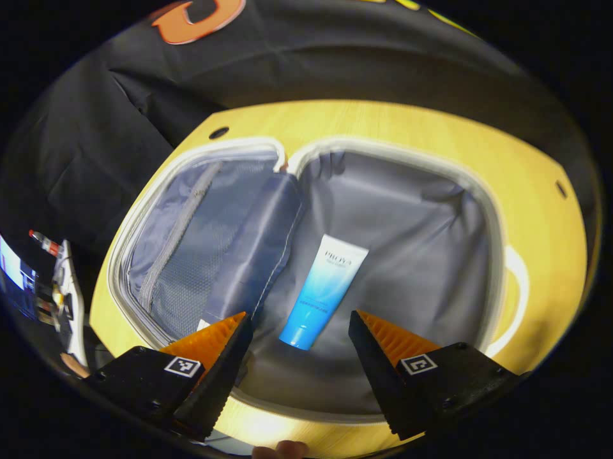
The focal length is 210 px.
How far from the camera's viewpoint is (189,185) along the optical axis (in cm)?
26.7

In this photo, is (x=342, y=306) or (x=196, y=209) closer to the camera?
(x=342, y=306)

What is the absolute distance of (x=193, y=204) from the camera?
0.247 meters

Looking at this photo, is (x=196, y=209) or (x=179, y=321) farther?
(x=196, y=209)

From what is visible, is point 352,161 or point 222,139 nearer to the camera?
point 352,161

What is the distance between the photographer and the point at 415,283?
7.49 inches

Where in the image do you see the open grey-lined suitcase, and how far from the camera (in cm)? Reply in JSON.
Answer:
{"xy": [407, 242], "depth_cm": 21.1}

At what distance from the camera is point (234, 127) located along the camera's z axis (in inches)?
16.27

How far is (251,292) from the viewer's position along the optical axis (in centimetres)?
16.3

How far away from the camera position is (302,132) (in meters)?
0.353

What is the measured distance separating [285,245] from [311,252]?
4.0cm

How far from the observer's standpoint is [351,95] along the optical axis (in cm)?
34.6

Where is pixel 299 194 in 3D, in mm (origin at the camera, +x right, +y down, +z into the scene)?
(-8, -42, 210)

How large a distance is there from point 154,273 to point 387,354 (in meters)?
0.269

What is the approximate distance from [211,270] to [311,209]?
0.450 feet

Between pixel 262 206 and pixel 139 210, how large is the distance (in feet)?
0.699

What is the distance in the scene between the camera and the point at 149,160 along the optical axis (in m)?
0.517

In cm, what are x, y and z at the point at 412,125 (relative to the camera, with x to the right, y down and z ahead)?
(21.5, -23.8, 31.7)
